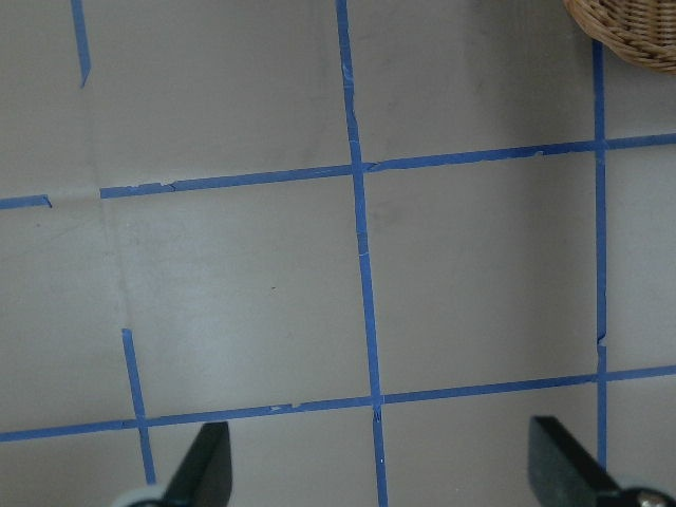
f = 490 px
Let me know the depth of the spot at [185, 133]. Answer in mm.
466 millimeters
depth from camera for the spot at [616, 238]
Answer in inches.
19.3 inches
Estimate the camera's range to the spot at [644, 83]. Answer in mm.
467 millimeters
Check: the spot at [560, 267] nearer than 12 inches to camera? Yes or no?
No
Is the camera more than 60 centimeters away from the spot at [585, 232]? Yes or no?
No
